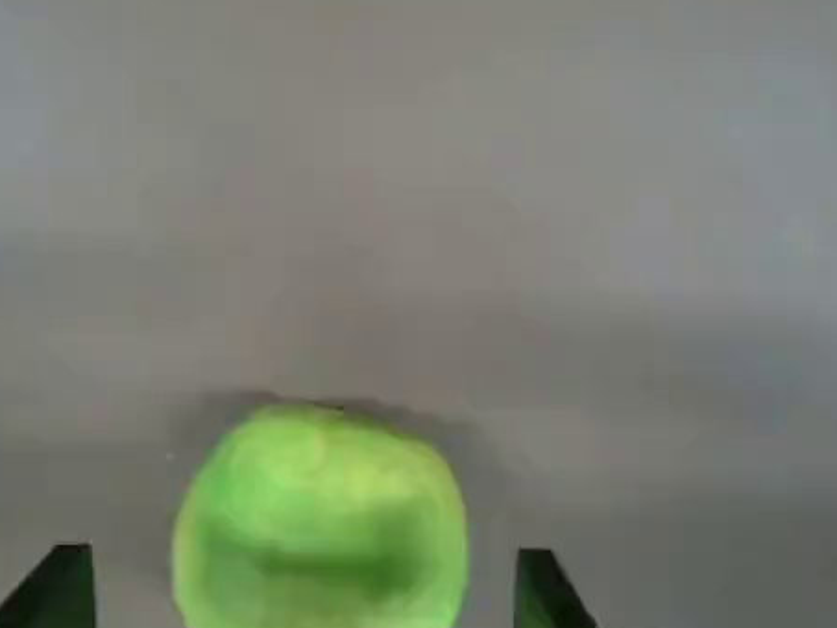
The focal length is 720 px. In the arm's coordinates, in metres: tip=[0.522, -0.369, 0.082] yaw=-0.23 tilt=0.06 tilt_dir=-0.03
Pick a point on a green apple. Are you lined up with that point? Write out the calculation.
Green apple: at (320, 545)
Going straight down, the gripper lands at: (310, 520)
Error right in the picture ~ 0.002 m
Error up in the picture ~ -0.006 m
Picture right, in the arm's axes = (cos(yaw), sin(yaw)) = (cos(-0.23), sin(-0.23)) = (0.974, -0.228)
Picture up, in the arm's axes = (-sin(yaw), cos(yaw)) = (0.228, 0.974)
Move = error right * picture right + error up * picture up = 0.002 * (0.974, -0.228) + (-0.006) * (0.228, 0.974) = (0.001, -0.006) m
Goal = tip + move = (0.522, -0.369) + (0.001, -0.006) = (0.523, -0.375) m
Distance to move = sqrt(0.001**2 + (-0.006)**2) = 0.006 m
Lined up (within 0.02 m)? 0.006 < 0.02, so yes
